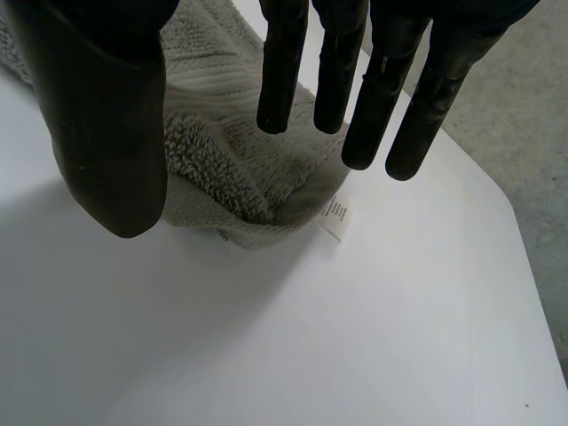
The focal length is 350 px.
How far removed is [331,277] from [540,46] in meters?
0.543

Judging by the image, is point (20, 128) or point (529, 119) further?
point (529, 119)

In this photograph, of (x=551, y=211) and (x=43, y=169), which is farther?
(x=551, y=211)

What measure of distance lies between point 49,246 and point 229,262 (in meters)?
0.065

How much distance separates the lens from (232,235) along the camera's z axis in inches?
6.02

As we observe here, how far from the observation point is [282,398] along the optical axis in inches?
5.07

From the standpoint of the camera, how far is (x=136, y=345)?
110 millimetres

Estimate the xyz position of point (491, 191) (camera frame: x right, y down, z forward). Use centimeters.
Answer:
(32.6, -2.9, 53.8)

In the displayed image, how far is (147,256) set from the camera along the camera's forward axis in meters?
0.128

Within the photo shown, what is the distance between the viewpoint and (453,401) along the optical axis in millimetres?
191

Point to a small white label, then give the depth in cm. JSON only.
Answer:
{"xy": [335, 213], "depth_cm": 21.9}

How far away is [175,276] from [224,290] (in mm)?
20

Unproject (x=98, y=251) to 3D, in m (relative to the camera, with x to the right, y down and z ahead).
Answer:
(-0.062, 0.014, 0.119)

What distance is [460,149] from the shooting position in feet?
1.915

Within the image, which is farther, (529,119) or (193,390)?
(529,119)

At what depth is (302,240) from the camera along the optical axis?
18.4cm

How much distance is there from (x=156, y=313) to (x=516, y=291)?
0.372m

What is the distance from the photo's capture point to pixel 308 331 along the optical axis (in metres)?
0.153
